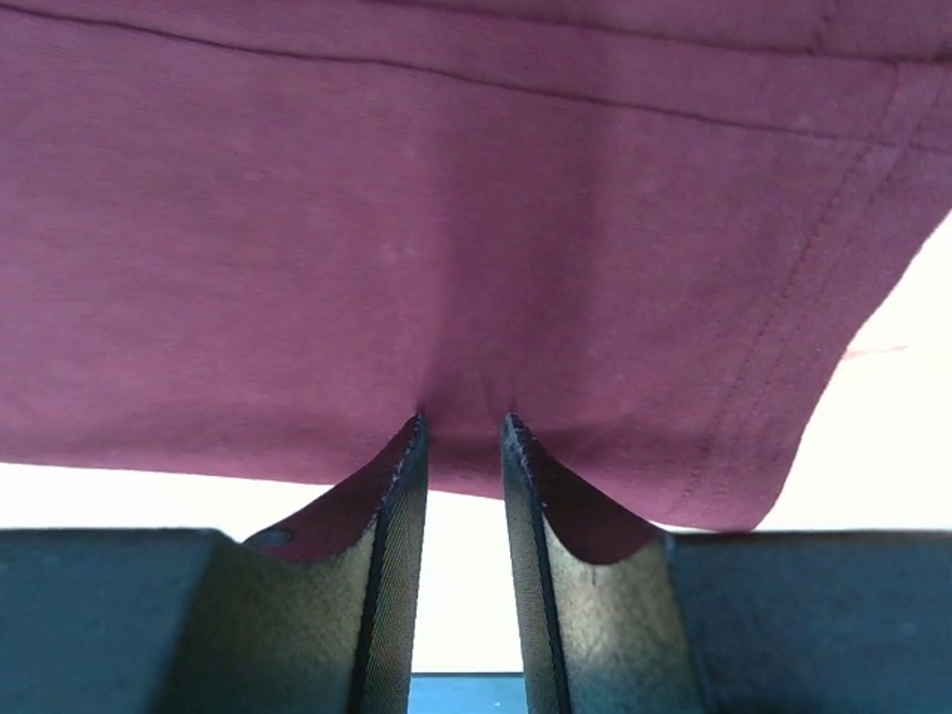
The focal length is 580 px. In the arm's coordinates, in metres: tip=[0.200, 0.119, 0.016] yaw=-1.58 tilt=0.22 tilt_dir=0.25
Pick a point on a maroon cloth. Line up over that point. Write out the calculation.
Maroon cloth: pixel (299, 223)
Where the gripper would land: (465, 433)
Offset right in the picture ≈ -0.033 m
Offset up in the picture ≈ 0.058 m
Picture right, in the arm's axes = (cos(yaw), sin(yaw)) = (cos(-1.58), sin(-1.58)) = (-0.009, -1.000)
Picture up, in the arm's axes = (-sin(yaw), cos(yaw)) = (1.000, -0.009)
Move = offset right * picture right + offset up * picture up = -0.033 * (-0.009, -1.000) + 0.058 * (1.000, -0.009) = (0.058, 0.032) m
New position = tip + move = (0.200, 0.119) + (0.058, 0.032) = (0.258, 0.151) m
Length of the move = sqrt(0.058^2 + 0.032^2) = 0.066 m
Lined up before the move (within 0.02 m)? 0.066 >= 0.02, so no
